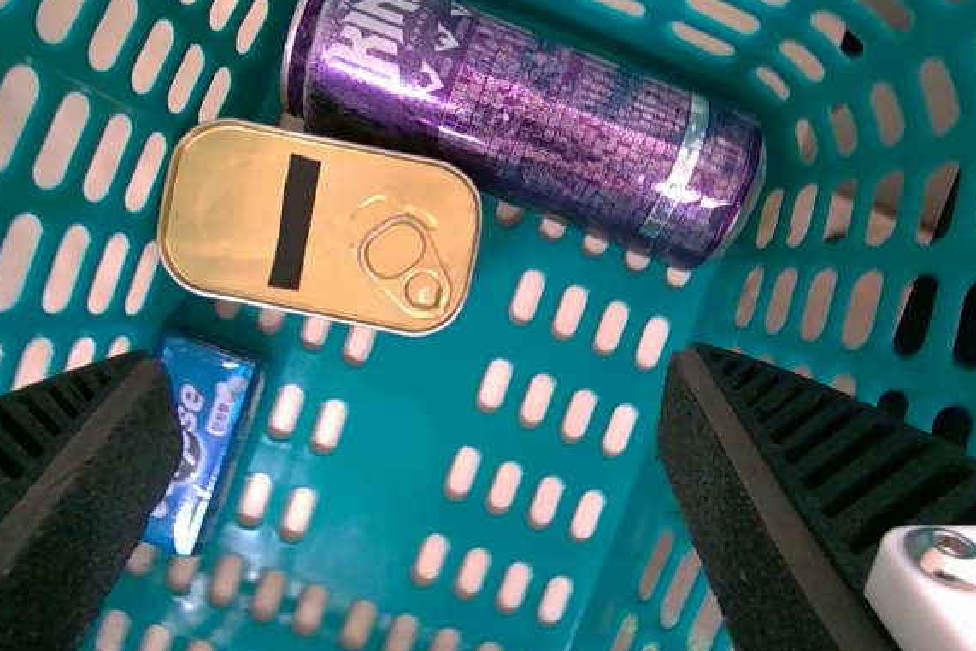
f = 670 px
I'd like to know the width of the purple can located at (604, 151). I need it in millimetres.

51 mm

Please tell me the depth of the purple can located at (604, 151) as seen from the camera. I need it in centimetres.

20.7 cm

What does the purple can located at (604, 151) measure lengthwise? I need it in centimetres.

15.1 cm

